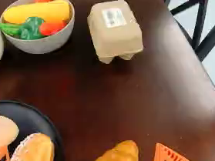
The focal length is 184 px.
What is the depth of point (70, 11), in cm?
42.2
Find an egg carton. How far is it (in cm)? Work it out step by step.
Pixel: (115, 30)
Opposite edges: (91, 37), (138, 25)
Apparent span = sqrt((138 - 91)^2 + (37 - 25)^2) = 49 px
True span ≈ 9.7 cm
Distance = focal length * true span / apparent span = 184 * 9.7 / 49 = 36.4 cm
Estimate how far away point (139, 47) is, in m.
0.36
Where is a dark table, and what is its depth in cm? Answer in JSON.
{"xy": [175, 112], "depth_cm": 32.8}
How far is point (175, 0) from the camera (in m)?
1.73
